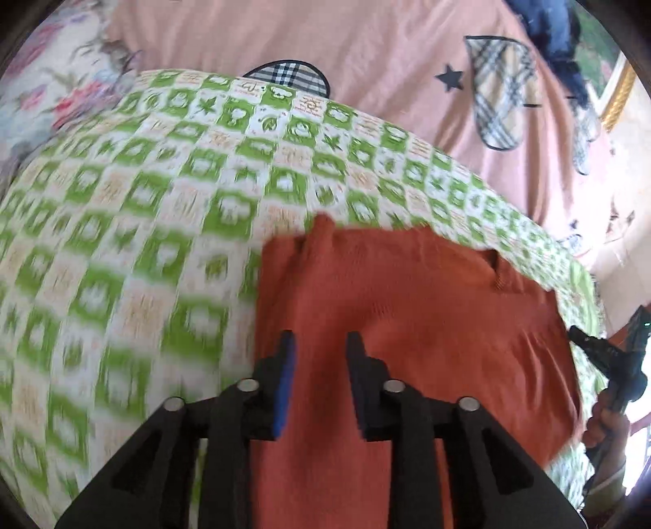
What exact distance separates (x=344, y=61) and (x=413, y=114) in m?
0.117

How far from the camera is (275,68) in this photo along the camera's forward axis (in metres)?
0.232

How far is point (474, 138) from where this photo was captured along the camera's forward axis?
0.917ft

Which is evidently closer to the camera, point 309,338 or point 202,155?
point 309,338

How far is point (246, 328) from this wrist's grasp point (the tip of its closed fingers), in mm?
45

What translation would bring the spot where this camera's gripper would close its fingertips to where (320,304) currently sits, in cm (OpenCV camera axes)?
(0.0, -1.5, 2.4)

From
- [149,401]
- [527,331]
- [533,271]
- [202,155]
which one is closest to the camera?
[149,401]

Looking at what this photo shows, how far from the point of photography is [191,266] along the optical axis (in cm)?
14.6

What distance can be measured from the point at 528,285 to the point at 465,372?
0.223 meters

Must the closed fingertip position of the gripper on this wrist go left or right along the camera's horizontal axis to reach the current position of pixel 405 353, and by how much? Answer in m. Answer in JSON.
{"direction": "right", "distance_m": 0.062}

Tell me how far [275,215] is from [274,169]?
0.178ft

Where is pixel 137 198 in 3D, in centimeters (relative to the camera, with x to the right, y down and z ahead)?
(-13.8, -5.7, 14.7)

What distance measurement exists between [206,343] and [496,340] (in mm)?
282

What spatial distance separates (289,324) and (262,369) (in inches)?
1.90

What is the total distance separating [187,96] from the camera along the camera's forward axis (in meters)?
0.197

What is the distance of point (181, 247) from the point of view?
0.485 ft

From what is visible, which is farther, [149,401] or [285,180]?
[285,180]

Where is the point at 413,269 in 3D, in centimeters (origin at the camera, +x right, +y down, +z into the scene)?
(8.1, -0.4, 20.9)

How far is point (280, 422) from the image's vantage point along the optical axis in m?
0.070

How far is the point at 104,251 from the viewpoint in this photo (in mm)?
123

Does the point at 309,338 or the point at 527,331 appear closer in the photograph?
the point at 309,338

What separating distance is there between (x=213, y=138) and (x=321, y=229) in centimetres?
14.4

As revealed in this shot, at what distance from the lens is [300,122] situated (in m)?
0.243

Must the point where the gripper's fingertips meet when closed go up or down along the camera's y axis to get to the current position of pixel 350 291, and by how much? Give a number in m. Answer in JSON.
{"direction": "up", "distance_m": 0.022}

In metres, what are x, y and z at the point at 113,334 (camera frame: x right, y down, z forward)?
(-0.120, 0.035, 0.106)

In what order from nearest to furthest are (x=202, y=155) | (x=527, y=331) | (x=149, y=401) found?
(x=149, y=401), (x=202, y=155), (x=527, y=331)

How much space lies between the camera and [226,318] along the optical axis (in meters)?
0.141
